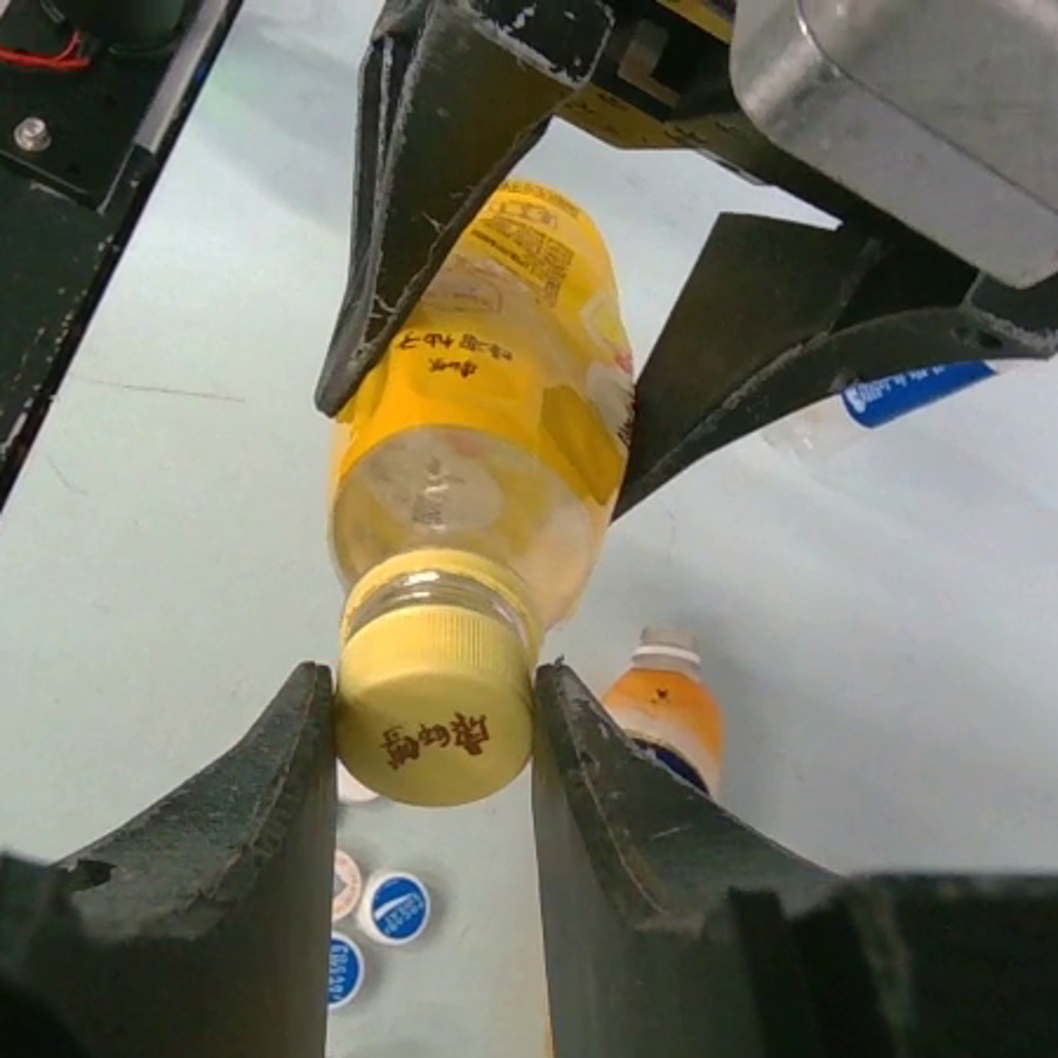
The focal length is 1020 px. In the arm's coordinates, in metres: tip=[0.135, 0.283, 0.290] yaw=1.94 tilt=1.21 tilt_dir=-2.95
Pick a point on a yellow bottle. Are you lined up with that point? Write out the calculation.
Yellow bottle: pixel (485, 422)
Where the gripper would land, going straight down: (435, 687)
Error right in the image ≈ 0.014 m
Error up in the image ≈ 0.049 m
Image right, in the arm's axes = (cos(yaw), sin(yaw)) = (cos(1.94), sin(1.94)) = (-0.361, 0.933)
Image up, in the arm's axes = (-sin(yaw), cos(yaw)) = (-0.933, -0.361)
Move = error right · image right + error up · image up = 0.014 · (-0.361, 0.933) + 0.049 · (-0.933, -0.361) = (-0.051, -0.005) m
Target = tip + move = (0.135, 0.283) + (-0.051, -0.005) = (0.084, 0.278) m
Length of the move = √((-0.051)² + (-0.005)²) = 0.051 m
Lined up (within 0.02 m)? 0.051 ≥ 0.02, so no
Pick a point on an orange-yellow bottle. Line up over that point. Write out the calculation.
Orange-yellow bottle: pixel (664, 711)
Where the gripper would land, going straight down: (435, 687)
Error right in the image ≈ 0.218 m
Error up in the image ≈ 0.041 m (measured parallel to the ground, though from here the point appears below the landing spot)
Image right, in the arm's axes = (cos(yaw), sin(yaw)) = (cos(1.94), sin(1.94)) = (-0.361, 0.933)
Image up, in the arm's axes = (-sin(yaw), cos(yaw)) = (-0.933, -0.361)
Move = error right · image right + error up · image up = 0.218 · (-0.361, 0.933) + 0.041 · (-0.933, -0.361) = (-0.117, 0.189) m
Target = tip + move = (0.135, 0.283) + (-0.117, 0.189) = (0.018, 0.472) m
Length of the move = √((-0.117)² + 0.189²) = 0.222 m
Already lined up (within 0.02 m)? 0.222 ≥ 0.02, so no
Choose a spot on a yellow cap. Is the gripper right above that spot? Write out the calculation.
Yellow cap: pixel (436, 659)
Where the gripper would land, going straight down: (435, 687)
Error right in the image ≈ -0.009 m
Error up in the image ≈ 0.000 m
Image right, in the arm's axes = (cos(yaw), sin(yaw)) = (cos(1.94), sin(1.94)) = (-0.361, 0.933)
Image up, in the arm's axes = (-sin(yaw), cos(yaw)) = (-0.933, -0.361)
Move = error right · image right + error up · image up = -0.009 · (-0.361, 0.933) + 0.000 · (-0.933, -0.361) = (0.003, -0.008) m
Target = tip + move = (0.135, 0.283) + (0.003, -0.008) = (0.138, 0.275) m
Length of the move = √(0.003² + (-0.008)²) = 0.009 m
Lined up (within 0.02 m)? 0.009 < 0.02, so yes
